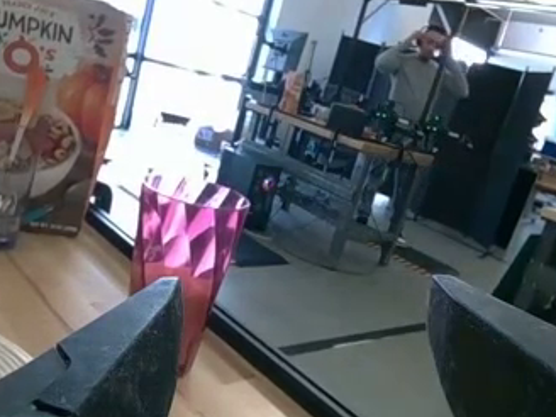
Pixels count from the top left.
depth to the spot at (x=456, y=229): 4.39 meters
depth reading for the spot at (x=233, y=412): 0.44 meters
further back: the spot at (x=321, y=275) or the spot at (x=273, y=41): The spot at (x=273, y=41)
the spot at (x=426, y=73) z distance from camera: 3.76 meters
